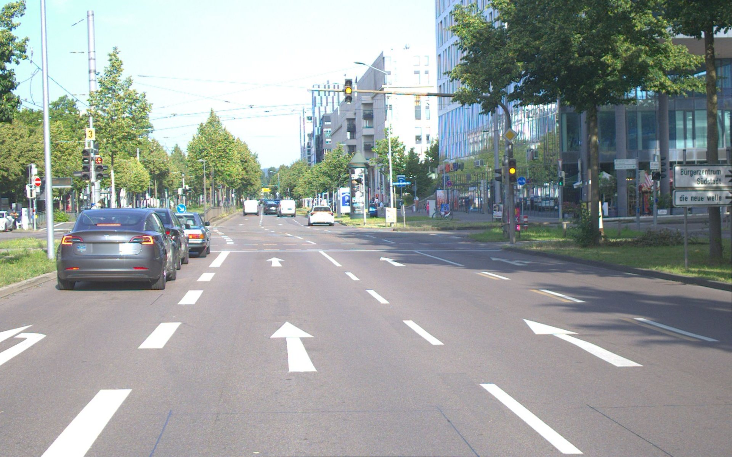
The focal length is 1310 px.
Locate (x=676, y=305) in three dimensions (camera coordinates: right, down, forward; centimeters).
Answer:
(498, 130, 2081)

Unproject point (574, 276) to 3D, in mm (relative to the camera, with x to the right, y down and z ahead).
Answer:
(4823, 1197, 29827)

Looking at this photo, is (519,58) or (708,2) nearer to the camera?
(708,2)

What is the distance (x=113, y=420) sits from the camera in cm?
943

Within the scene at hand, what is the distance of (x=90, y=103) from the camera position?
50364 millimetres

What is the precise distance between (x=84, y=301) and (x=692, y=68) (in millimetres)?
21953

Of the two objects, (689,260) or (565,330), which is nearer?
(565,330)

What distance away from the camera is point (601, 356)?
43.9 ft

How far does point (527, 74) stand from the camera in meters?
37.4

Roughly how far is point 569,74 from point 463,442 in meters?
29.3

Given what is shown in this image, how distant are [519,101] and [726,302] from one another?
17580 millimetres

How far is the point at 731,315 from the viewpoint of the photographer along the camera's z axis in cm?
1861

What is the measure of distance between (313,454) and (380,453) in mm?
419

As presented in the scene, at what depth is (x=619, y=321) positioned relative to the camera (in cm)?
1761

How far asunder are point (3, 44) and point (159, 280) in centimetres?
599

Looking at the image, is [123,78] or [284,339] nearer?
[284,339]

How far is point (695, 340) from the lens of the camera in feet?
49.8

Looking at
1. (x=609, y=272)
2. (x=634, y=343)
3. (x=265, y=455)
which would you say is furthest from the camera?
(x=609, y=272)

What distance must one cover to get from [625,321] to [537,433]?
9.12 m

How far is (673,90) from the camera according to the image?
37.6 metres

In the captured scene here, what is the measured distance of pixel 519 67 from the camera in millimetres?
38500

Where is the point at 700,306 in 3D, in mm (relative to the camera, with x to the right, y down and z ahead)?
(5282, 1285, 20472)

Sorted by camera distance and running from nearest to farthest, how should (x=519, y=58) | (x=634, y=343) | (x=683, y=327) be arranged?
(x=634, y=343) < (x=683, y=327) < (x=519, y=58)
